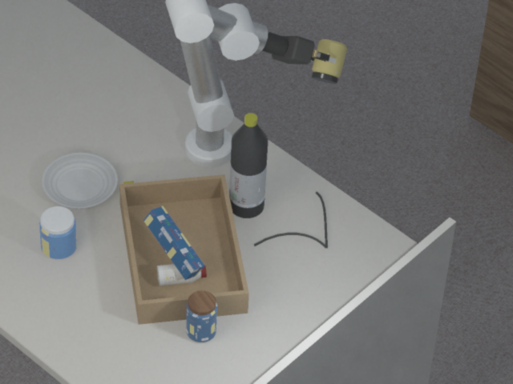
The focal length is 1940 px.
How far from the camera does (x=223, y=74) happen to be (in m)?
6.337

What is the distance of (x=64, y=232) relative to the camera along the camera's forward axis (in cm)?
458.5

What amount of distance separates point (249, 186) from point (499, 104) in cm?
165.4

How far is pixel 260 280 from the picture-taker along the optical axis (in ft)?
15.197

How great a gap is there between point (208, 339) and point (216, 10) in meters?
0.779

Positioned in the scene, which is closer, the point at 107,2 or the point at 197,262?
the point at 197,262

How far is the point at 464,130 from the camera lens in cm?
620.8

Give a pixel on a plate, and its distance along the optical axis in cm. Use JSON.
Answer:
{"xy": [79, 180], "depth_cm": 482.2}

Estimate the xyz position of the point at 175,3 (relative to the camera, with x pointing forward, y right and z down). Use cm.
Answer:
(451.6, -18.8, -44.1)

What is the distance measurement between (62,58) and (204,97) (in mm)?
572

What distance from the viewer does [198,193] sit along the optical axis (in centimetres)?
477.7

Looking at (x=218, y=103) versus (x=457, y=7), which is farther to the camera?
(x=457, y=7)

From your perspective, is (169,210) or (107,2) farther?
(107,2)

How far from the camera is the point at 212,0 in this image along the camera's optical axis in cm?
657.7

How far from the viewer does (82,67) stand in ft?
16.724

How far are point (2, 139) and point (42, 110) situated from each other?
142 mm

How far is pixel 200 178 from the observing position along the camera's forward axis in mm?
4747

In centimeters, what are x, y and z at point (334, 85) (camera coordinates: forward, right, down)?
(632.4, 25.5, -35.0)
